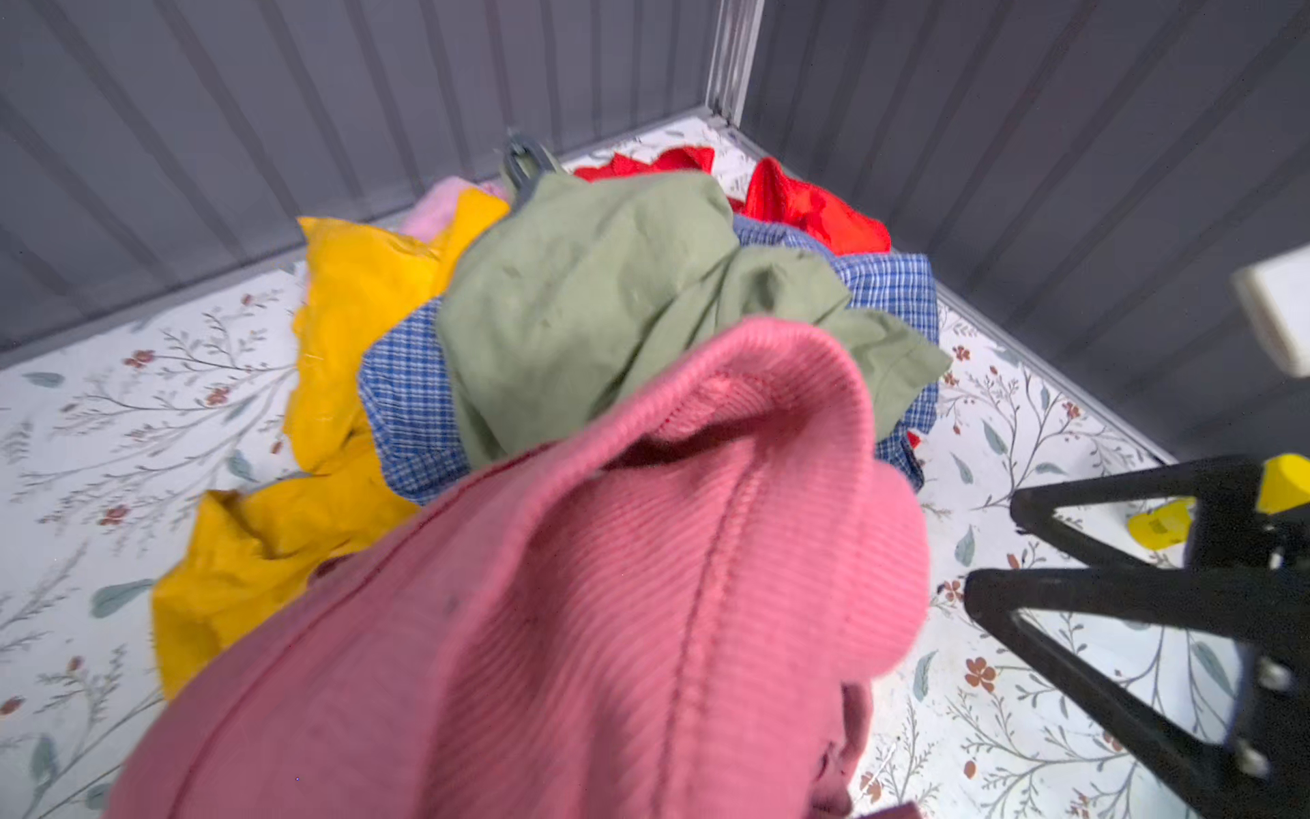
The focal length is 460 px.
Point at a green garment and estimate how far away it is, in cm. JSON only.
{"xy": [616, 271], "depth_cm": 25.8}
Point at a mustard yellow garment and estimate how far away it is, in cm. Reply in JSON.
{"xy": [266, 536], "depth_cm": 27.4}
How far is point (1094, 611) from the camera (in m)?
0.131
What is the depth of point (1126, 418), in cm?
44.7
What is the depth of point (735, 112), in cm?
65.0
